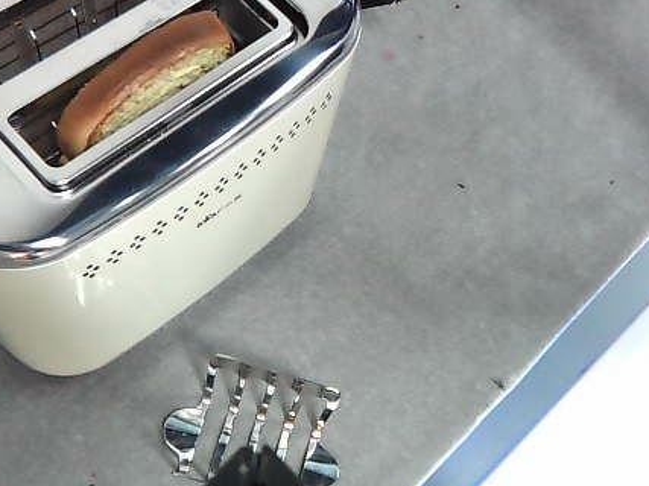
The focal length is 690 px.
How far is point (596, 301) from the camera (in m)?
0.520
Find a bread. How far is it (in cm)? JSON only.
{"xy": [148, 78], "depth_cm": 31.1}
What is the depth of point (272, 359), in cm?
47.4
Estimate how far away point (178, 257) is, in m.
0.379
